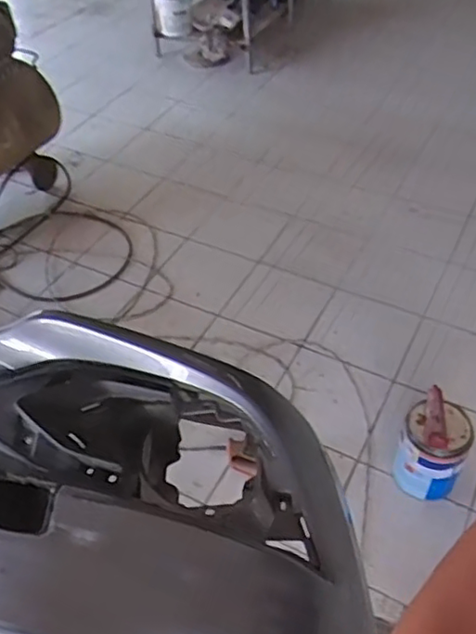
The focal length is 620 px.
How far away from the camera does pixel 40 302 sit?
2301 mm

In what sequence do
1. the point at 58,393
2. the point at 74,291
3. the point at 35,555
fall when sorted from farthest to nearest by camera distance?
1. the point at 74,291
2. the point at 58,393
3. the point at 35,555

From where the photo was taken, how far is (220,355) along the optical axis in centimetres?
203.9

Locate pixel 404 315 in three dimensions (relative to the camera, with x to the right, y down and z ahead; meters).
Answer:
(0.582, -0.006, 2.167)

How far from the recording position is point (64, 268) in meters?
2.433

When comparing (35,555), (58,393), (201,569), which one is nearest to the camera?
(35,555)

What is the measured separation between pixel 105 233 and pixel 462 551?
7.711 ft

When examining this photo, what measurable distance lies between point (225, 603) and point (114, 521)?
153mm

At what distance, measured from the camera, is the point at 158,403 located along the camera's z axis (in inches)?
32.41

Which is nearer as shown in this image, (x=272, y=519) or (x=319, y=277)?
(x=272, y=519)

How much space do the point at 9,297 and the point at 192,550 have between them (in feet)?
6.071

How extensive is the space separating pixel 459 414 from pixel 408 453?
0.571ft

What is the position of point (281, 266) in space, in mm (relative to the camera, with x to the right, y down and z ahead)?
(169, -194, 2409)

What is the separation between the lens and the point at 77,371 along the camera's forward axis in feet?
2.642

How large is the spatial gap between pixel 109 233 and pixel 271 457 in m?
1.909

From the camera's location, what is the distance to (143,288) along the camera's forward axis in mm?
2323

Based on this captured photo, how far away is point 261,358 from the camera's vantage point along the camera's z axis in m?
2.022

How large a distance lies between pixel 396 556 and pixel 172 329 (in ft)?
3.327

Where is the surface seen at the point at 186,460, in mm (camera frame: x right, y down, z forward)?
(-141, 398, 1713)

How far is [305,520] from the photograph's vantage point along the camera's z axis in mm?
821

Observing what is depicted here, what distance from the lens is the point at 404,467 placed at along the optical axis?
1.617 metres

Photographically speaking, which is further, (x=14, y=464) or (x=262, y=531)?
(x=262, y=531)

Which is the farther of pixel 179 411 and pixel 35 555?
pixel 179 411
